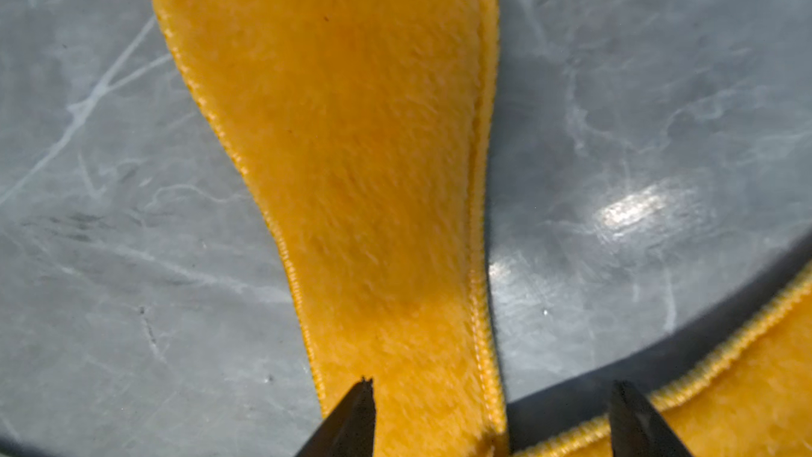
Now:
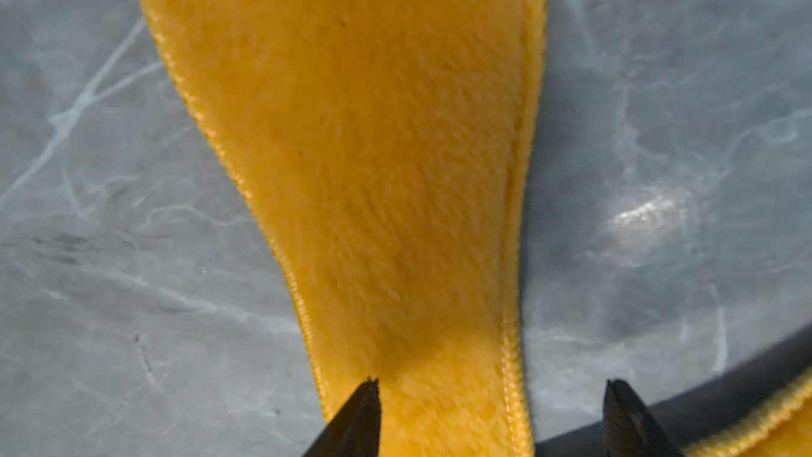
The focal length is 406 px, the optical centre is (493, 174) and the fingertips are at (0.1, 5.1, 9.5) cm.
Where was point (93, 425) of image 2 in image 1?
[99, 396]
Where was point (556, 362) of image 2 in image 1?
[523, 325]
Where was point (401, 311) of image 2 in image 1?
[380, 274]
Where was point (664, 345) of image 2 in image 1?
[619, 306]
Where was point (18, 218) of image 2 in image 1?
[37, 199]
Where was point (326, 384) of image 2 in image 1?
[315, 347]
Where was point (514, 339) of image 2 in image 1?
[482, 298]
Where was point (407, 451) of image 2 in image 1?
[388, 408]
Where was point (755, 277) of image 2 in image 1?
[696, 240]
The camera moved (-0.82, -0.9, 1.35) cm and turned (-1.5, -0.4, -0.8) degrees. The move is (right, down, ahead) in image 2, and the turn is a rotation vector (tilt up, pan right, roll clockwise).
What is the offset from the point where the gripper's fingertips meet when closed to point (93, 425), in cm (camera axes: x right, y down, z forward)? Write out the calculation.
In image 1: (99, 396)
Lens distortion: small
With the camera's turn undone = (99, 396) rotated by (1.5, 0.4, 0.8) degrees = (107, 376)
Disparity in y = 376 − 425 = -49 px
Pixels from centre = 376 − 174 = 202 px
Depth = (focal length × move down − pixels from centre × move ahead) ÷ disparity = (406 × (-0.9) − 202 × 1.35) ÷ (-49) = (-365.4 − 272.7) ÷ (-49) = -638.1 ÷ (-49) = 13.0 cm
Right of the camera ≈ -12.9 cm
Down from the camera ≈ 7.5 cm
From the fingertips = (right, down, depth) − fingertips = (-12.9, 7.5, 13.0) − (0.1, 5.1, 9.5) = (-13.0, 2.4, 3.5) cm
Between the fingers? no
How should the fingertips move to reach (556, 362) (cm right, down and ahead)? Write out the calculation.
In image 1: (523, 325)
Lens distortion: small
With the camera's turn undone = (523, 325) rotated by (1.5, 0.4, 0.8) degrees = (524, 314)
Disparity in y = 314 − 362 = -48 px
Pixels from centre = 314 − 174 = 140 px
Depth = (focal length × move down − pixels from centre × move ahead) ÷ disparity = (406 × (-0.9) − 140 × 1.35) ÷ (-48) = (-365.4 − 189) ÷ (-48) = -554.4 ÷ (-48) = 11.5 cm
Right of the camera ≈ 1.8 cm
Down from the camera ≈ 5.0 cm
From the fingertips = (right, down, depth) − fingertips = (1.8, 5.0, 11.5) − (0.1, 5.1, 9.5) = (1.7, -0.1, 2.0) cm
Between the fingers? no
